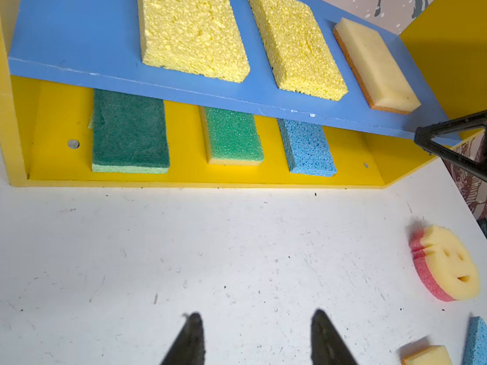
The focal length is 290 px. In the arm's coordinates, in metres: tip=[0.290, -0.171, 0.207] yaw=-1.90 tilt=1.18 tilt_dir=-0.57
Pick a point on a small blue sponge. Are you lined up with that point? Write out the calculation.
Small blue sponge: at (308, 156)
Going straight down, the gripper lands at: (134, 363)
Offset right in the image ~ 0.175 m
Offset up in the image ~ 0.232 m
Image right, in the arm's axes = (cos(yaw), sin(yaw)) = (cos(-1.90), sin(-1.90)) = (-0.323, -0.946)
Image up, in the arm's axes = (-sin(yaw), cos(yaw)) = (0.946, -0.323)
Move = offset right * image right + offset up * image up = 0.175 * (-0.323, -0.946) + 0.232 * (0.946, -0.323) = (0.163, -0.240) m
Target = tip + move = (0.290, -0.171) + (0.163, -0.240) = (0.453, -0.411) m
Distance to move = sqrt(0.163**2 + (-0.240)**2) = 0.290 m
Lined up (within 0.02 m)? 0.290 >= 0.02, so no
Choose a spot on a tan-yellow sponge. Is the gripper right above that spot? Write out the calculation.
Tan-yellow sponge: at (189, 34)
Going straight down, the gripper lands at: (134, 363)
Offset right in the image ~ -0.035 m (measured parallel to the ground, though from here the point appears right of the landing spot)
Offset up in the image ~ 0.172 m
Image right, in the arm's axes = (cos(yaw), sin(yaw)) = (cos(-1.90), sin(-1.90)) = (-0.323, -0.946)
Image up, in the arm's axes = (-sin(yaw), cos(yaw)) = (0.946, -0.323)
Move = offset right * image right + offset up * image up = -0.035 * (-0.323, -0.946) + 0.172 * (0.946, -0.323) = (0.174, -0.022) m
Target = tip + move = (0.290, -0.171) + (0.174, -0.022) = (0.464, -0.193) m
Distance to move = sqrt(0.174**2 + (-0.022)**2) = 0.175 m
Lined up (within 0.02 m)? 0.175 >= 0.02, so no
